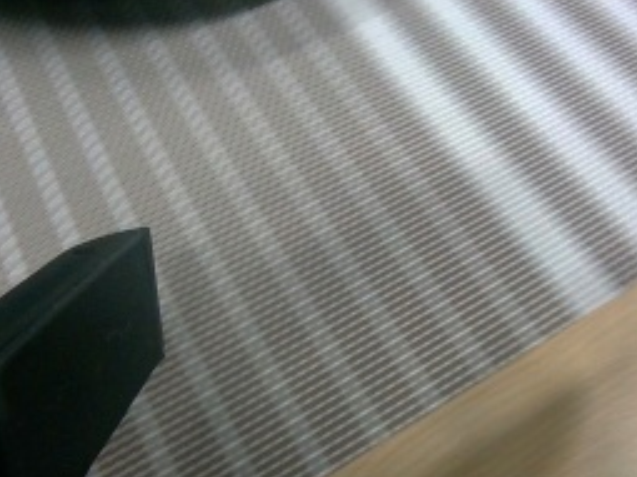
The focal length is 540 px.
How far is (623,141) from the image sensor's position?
132 mm

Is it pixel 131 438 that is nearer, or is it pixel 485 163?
pixel 131 438

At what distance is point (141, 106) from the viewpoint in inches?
5.72

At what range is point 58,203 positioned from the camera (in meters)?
0.134

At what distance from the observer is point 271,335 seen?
4.60 inches

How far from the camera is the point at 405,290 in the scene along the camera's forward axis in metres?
0.119

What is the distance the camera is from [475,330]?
0.375 feet

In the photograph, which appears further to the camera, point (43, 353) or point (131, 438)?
point (131, 438)

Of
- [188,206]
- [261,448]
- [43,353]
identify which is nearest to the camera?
[43,353]

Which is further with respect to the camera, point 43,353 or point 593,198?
point 593,198

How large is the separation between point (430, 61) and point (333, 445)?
4.02 inches

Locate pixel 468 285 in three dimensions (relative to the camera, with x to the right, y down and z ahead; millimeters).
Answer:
(34, 11, 119)

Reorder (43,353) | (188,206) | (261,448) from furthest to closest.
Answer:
(188,206), (261,448), (43,353)

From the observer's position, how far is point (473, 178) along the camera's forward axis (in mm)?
130

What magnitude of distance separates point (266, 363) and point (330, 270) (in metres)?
0.024

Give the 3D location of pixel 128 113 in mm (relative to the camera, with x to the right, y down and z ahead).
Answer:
(-49, -32, 145)

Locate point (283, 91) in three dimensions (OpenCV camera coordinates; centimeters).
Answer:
(-0.9, -3.9, 14.5)

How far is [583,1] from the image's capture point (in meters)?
0.154

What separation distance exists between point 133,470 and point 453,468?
0.061 meters

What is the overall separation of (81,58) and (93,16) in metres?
0.016

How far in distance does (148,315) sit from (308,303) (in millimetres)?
39

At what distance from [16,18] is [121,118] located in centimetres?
5.1

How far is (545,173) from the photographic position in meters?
0.130
